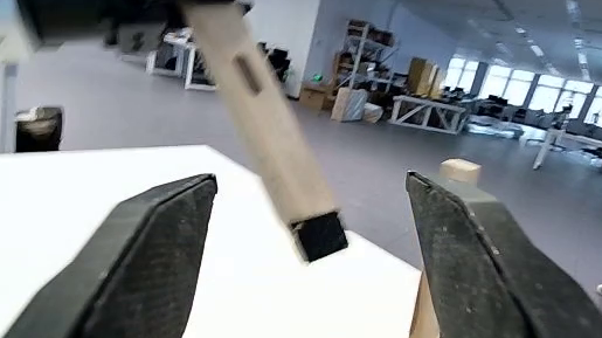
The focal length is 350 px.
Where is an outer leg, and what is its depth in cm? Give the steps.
Location: (298, 191)
Edge pixels: (210, 5), (329, 254)
Size in the image = √((329 - 210)² + (254 - 5)²) = 276 px
Actual size ≈ 16.9 cm
Depth = focal length × actual size / size in the image = 350 × 16.9 / 276 = 21.4 cm
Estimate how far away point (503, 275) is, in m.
0.06
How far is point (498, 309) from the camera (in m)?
0.06
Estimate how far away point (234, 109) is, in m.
0.21
